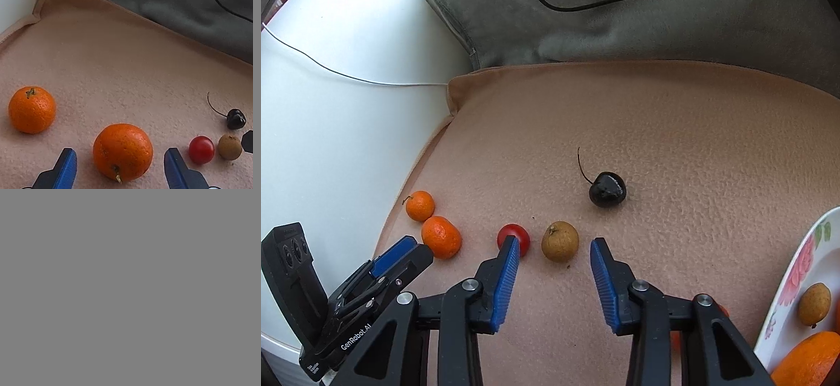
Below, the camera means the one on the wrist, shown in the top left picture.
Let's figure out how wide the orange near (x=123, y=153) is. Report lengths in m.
Close to 0.041 metres.
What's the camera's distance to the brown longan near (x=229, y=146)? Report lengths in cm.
Maybe 18.0 centimetres.
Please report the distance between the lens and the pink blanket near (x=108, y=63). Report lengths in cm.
That's 23.2 centimetres.
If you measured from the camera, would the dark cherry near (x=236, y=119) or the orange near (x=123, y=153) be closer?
Pretty sure it's the orange.
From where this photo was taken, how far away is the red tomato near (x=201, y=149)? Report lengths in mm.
Estimated at 169 millimetres.
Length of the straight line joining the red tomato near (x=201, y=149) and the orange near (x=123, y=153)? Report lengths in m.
~0.079 metres
